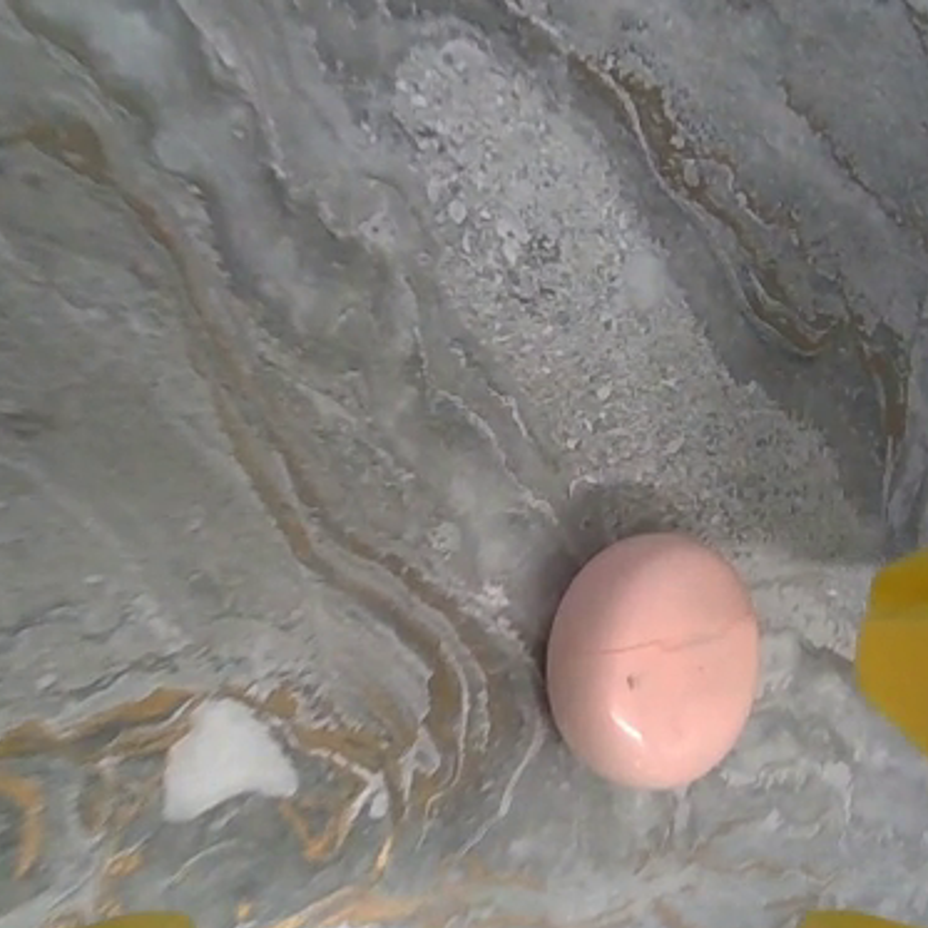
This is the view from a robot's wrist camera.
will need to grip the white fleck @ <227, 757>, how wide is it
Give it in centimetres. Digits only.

1.7

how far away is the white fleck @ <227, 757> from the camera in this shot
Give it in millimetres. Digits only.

152

